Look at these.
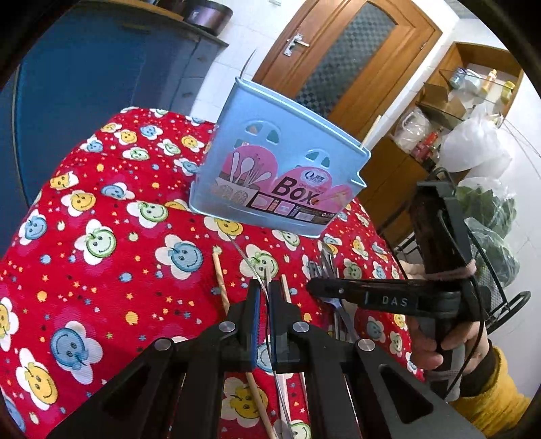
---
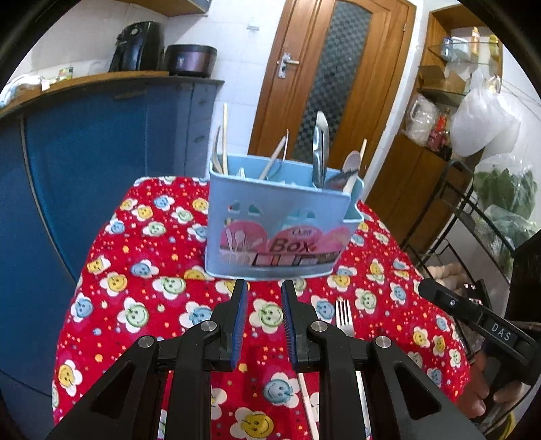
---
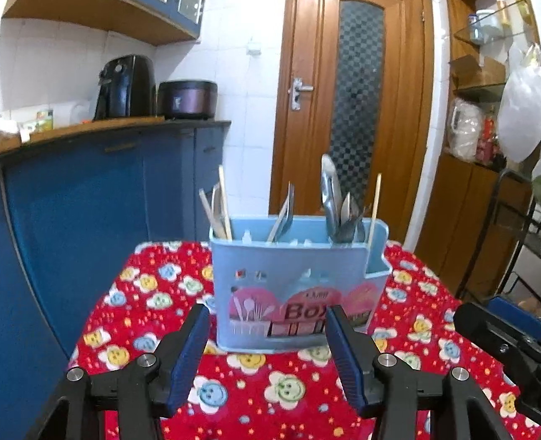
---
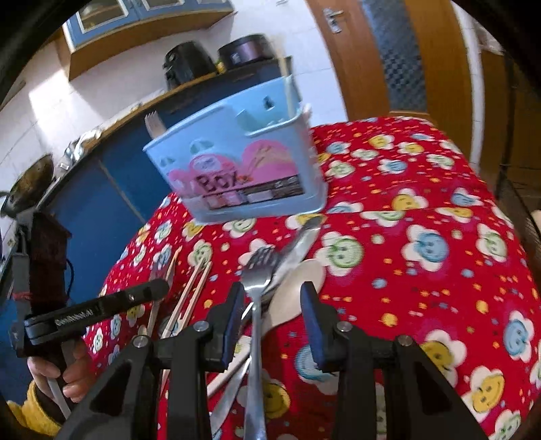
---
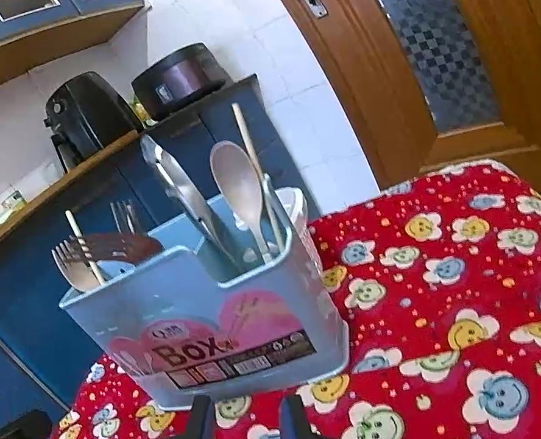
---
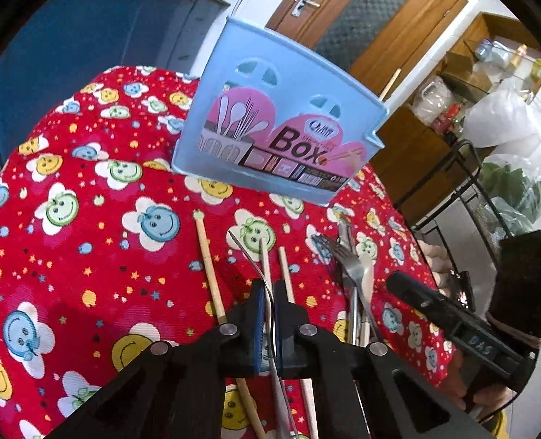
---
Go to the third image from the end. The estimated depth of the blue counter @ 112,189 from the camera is 19.2 inches.
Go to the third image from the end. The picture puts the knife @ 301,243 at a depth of 7.2 inches.
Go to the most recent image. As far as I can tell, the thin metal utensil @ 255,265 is 5.8 inches from the camera.
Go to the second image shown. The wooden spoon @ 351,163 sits 9.7 inches from the camera.
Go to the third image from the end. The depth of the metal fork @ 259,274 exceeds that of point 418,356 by 4.2 inches.
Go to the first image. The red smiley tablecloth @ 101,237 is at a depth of 5.1 inches.
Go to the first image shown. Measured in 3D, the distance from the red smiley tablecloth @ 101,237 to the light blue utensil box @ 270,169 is 6.3 inches.
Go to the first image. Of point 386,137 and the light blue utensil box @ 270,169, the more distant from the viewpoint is point 386,137.
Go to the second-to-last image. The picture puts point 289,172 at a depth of 59.4 inches.
